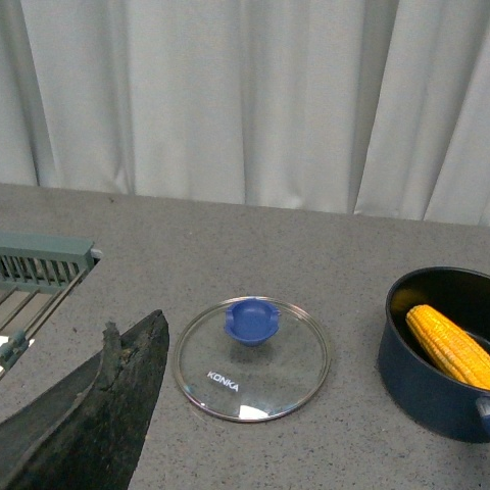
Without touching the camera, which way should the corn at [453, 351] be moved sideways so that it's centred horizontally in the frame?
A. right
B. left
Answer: B
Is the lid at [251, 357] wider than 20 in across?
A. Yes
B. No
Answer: B
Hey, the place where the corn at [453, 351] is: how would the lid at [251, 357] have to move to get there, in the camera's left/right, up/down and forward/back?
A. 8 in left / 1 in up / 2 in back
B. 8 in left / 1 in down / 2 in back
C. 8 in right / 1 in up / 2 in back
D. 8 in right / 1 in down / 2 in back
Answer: C
